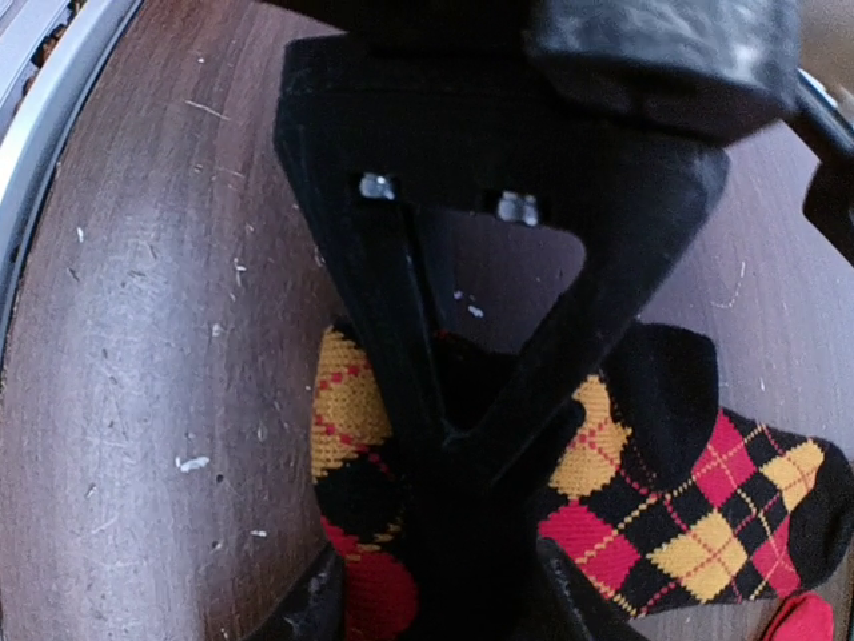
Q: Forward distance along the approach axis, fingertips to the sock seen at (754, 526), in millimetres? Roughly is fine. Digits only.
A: 30
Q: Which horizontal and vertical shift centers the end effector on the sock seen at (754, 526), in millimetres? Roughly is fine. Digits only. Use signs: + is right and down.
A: [+128, +46]
